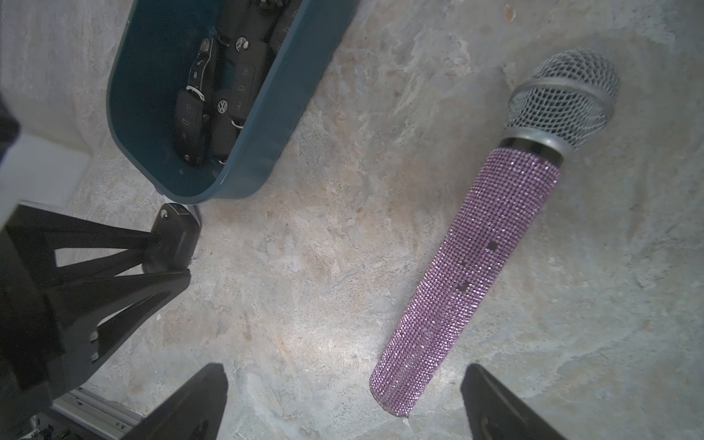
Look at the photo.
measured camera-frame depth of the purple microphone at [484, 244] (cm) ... 15.2
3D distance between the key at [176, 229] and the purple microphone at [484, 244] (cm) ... 22.8
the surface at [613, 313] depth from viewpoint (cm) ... 16.3
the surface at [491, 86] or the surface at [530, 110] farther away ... surface at [491, 86]
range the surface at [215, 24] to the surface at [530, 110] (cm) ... 30.1
